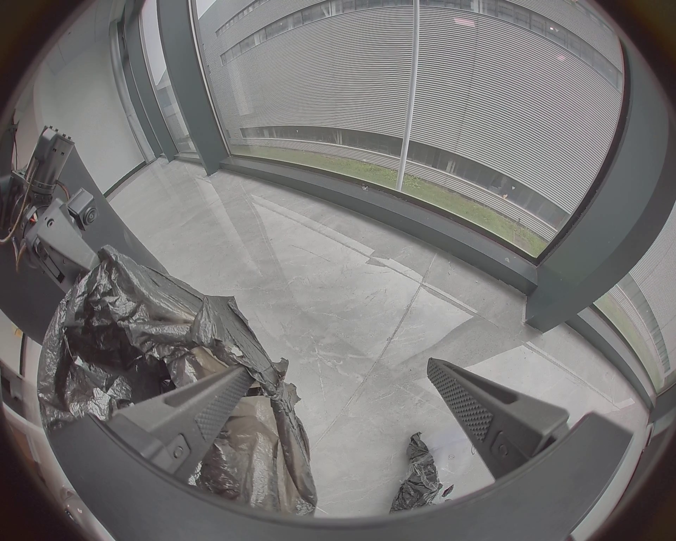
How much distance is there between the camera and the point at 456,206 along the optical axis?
0.391 meters

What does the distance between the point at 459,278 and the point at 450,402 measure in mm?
389

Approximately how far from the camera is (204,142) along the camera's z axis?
70.4 cm

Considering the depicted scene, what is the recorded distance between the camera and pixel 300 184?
57.3 centimetres

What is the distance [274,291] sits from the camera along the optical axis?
1.194ft

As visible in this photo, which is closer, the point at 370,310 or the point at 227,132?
the point at 370,310

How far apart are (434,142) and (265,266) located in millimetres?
473

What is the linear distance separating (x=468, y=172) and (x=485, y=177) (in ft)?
0.134

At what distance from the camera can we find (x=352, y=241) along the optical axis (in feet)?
1.412

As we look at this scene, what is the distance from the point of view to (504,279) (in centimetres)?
34.9

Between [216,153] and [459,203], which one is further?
[216,153]

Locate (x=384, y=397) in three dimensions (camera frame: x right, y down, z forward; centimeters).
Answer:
(7.6, 20.4, 25.2)

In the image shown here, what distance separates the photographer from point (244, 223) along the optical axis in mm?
517

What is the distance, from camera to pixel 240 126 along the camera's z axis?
62.9cm

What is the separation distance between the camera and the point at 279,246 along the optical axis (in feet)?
1.451

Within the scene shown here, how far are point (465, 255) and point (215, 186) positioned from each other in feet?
3.376

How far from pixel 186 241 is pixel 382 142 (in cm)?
66.7

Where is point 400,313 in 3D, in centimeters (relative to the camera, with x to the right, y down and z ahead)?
(11.6, 7.9, 32.0)

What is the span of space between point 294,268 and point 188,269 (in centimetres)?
32.0

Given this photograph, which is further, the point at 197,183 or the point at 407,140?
the point at 197,183

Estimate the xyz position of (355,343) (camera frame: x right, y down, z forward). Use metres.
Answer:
(0.031, 0.123, 0.291)

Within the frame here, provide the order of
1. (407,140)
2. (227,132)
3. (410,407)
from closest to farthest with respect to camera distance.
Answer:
(410,407)
(407,140)
(227,132)

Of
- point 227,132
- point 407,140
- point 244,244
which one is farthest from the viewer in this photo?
point 227,132
